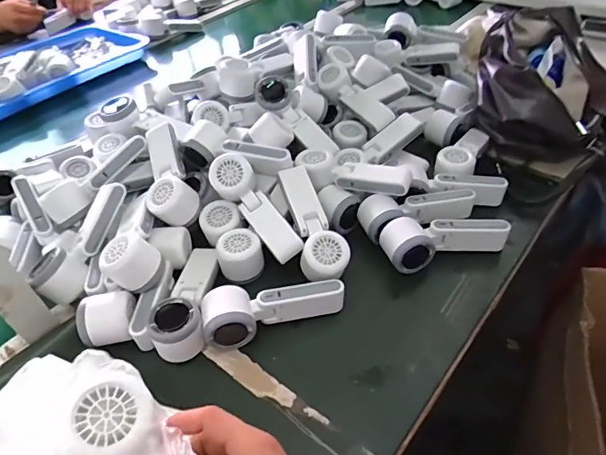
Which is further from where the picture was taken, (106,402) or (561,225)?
(561,225)

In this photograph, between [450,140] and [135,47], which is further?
[135,47]

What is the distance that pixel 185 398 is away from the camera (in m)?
0.57

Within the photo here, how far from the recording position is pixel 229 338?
1.680 ft

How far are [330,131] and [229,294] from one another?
1.175ft

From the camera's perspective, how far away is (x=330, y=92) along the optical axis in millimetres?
794

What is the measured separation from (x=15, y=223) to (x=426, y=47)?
0.78 metres

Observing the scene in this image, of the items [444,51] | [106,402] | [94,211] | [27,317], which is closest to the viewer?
[106,402]

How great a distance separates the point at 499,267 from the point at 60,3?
59.02 inches

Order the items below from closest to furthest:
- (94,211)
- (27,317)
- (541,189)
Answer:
(27,317), (94,211), (541,189)

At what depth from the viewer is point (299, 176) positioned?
24.46 inches

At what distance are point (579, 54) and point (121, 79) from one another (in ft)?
3.31

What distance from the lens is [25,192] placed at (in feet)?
2.12

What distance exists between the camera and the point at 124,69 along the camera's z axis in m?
1.17

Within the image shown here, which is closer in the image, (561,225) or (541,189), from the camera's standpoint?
(541,189)

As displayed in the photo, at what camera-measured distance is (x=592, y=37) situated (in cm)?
100.7

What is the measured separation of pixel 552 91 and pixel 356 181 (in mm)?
344

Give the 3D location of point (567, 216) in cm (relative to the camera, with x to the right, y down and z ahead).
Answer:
(55.2, -2.3, 93.1)

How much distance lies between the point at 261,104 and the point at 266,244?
0.836ft

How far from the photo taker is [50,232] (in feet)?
2.07

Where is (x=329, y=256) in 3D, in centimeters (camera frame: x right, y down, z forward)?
(3.3, 3.5, 55.6)

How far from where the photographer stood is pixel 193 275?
57.3 cm

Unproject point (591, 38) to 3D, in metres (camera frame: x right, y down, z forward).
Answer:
(0.652, -0.426, 1.007)
